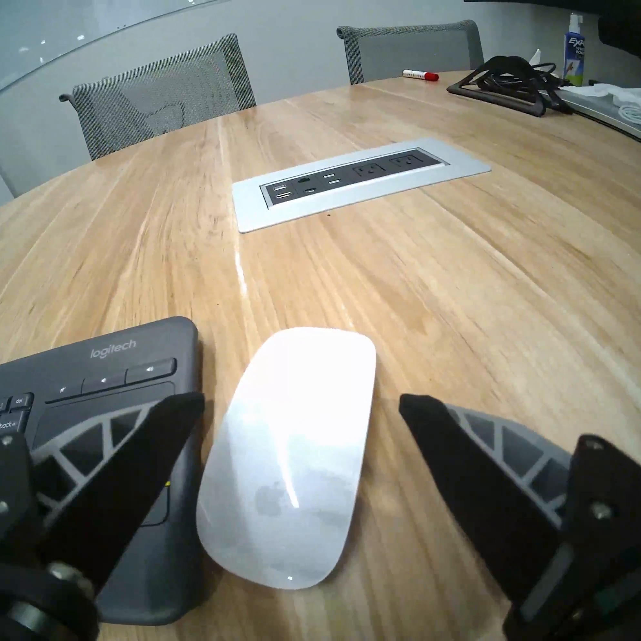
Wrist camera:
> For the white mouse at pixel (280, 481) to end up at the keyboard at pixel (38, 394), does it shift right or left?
Left.
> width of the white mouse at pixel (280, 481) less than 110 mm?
Yep.
